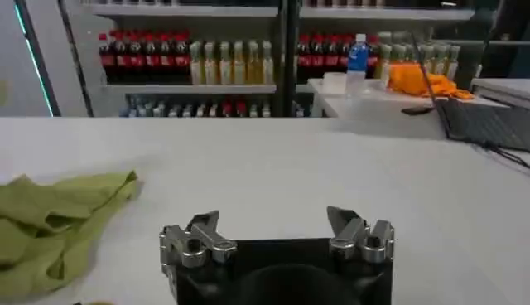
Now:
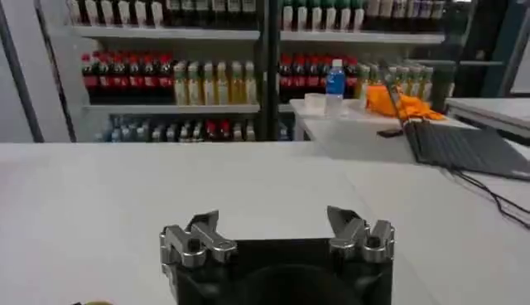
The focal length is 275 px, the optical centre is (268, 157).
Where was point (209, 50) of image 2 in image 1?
[226, 29]
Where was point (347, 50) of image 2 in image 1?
[367, 30]
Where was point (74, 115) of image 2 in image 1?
[93, 95]
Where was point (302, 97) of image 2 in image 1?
[321, 76]
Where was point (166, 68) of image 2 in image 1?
[182, 47]
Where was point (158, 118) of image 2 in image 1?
[174, 99]
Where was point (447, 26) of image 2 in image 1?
[476, 2]
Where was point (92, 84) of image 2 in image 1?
[109, 63]
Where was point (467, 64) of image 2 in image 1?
[496, 43]
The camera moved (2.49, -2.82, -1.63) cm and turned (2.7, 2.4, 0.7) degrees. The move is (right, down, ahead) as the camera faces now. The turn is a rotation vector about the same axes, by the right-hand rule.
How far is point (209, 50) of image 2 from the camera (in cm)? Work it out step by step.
In image 1: (226, 29)
Lens distortion: small
With the camera's turn undone = (226, 29) rotated by (-2.7, -2.4, -0.7) degrees = (214, 44)
Parallax in y = 44 - 50 = -6 px, too small to triangulate
Depth by eye: about 164.3 cm
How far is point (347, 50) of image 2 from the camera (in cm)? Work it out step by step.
In image 1: (367, 30)
Lens distortion: small
With the camera's turn undone = (367, 30) rotated by (-2.7, -2.4, -0.7) degrees = (351, 46)
Parallax in x = 351 - 347 = 4 px, too small to triangulate
Depth by eye: about 165.9 cm
